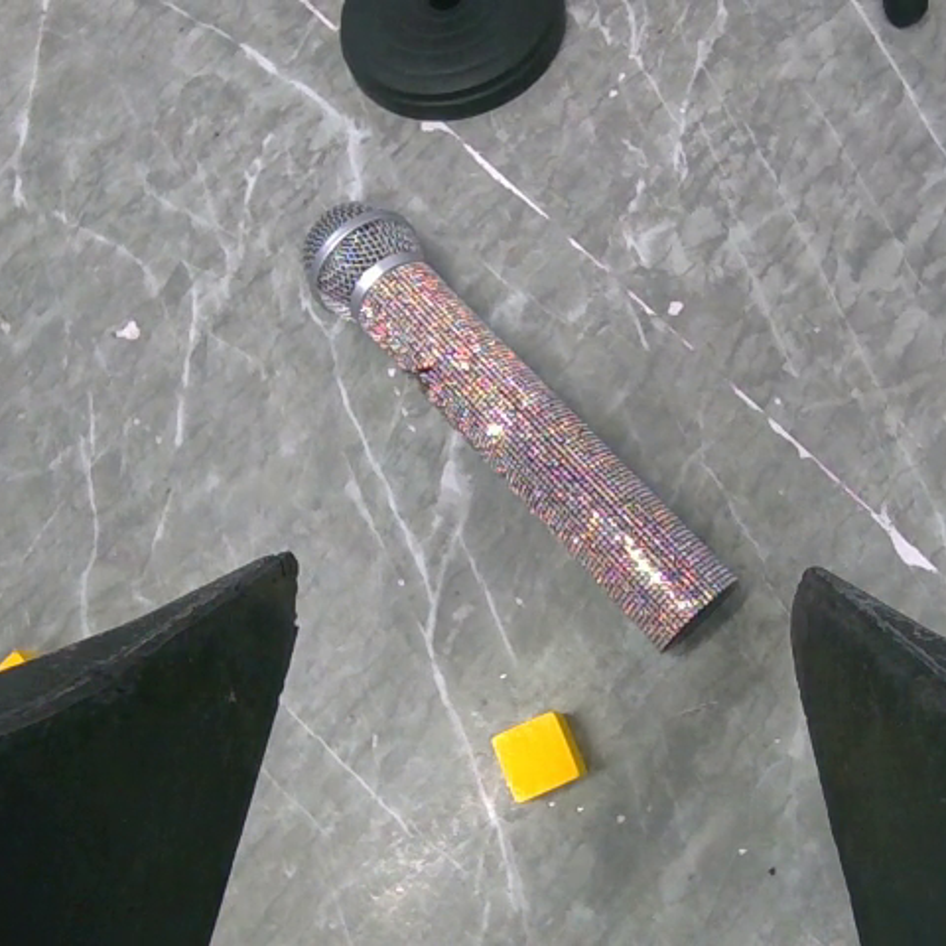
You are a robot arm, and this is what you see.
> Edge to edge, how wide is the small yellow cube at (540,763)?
Around 27 millimeters
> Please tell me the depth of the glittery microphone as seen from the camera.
Around 298 millimeters
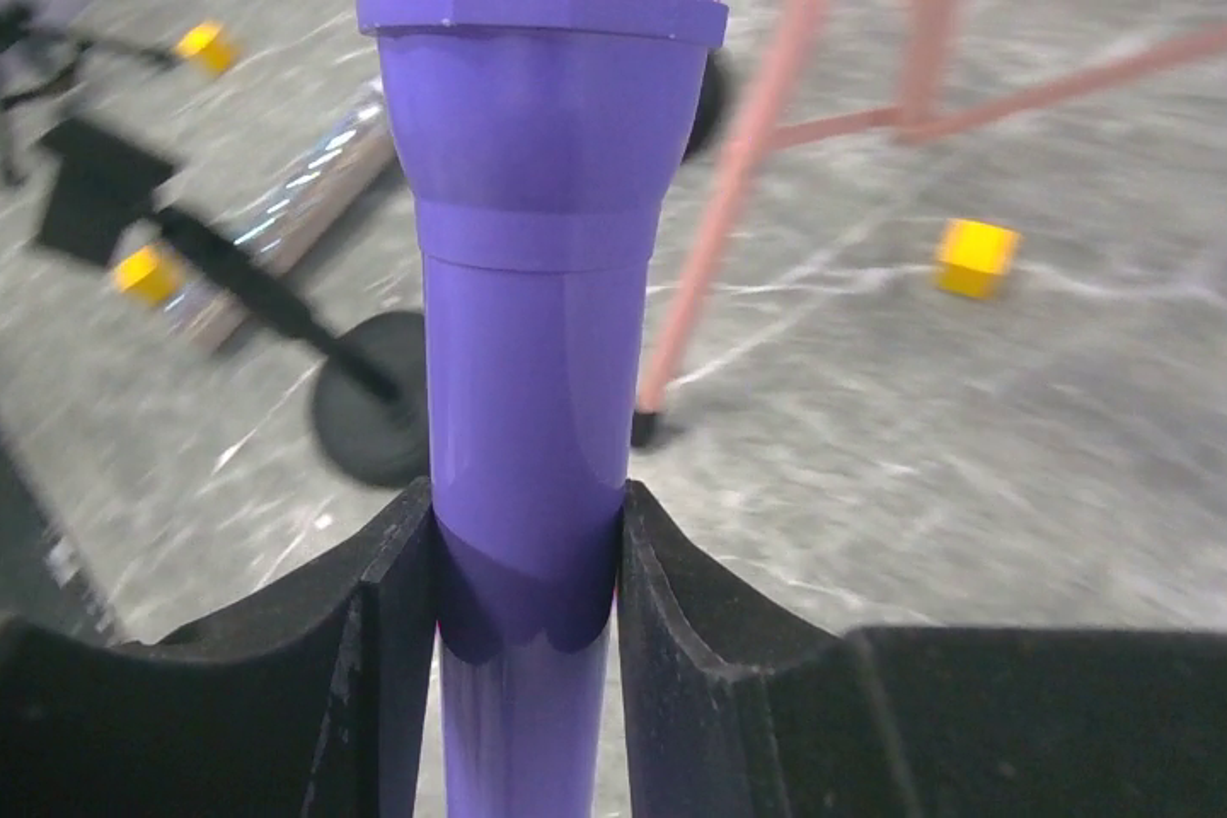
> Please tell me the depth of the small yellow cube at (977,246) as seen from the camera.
Around 351 millimeters
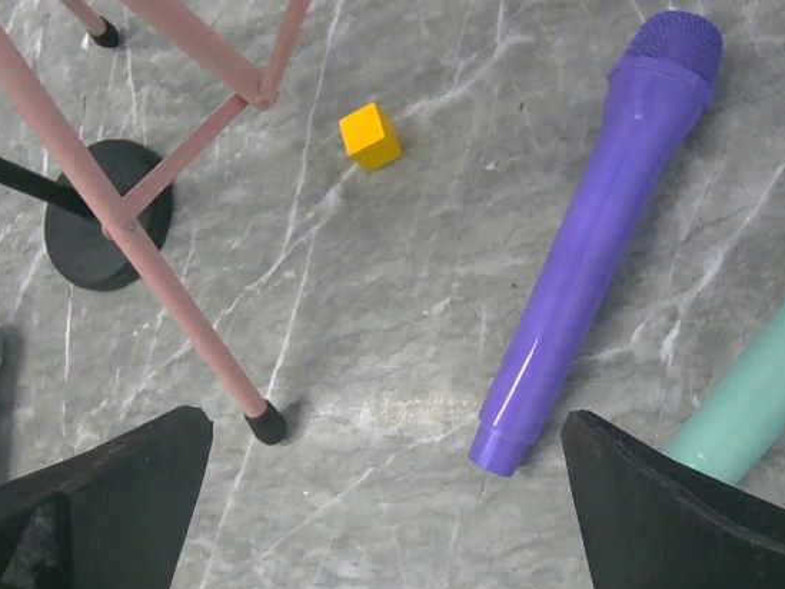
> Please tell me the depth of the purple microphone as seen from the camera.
Around 278 millimeters
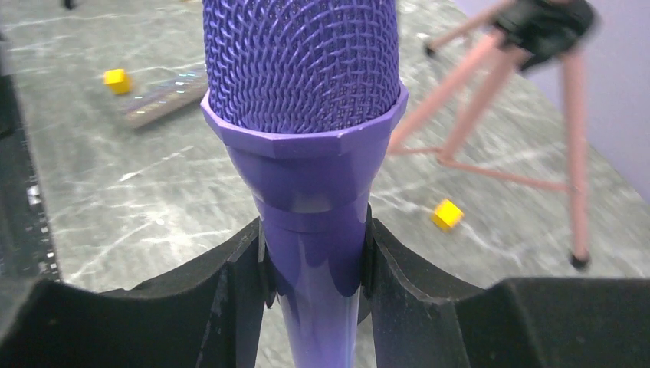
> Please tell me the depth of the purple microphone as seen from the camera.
Around 74 millimeters
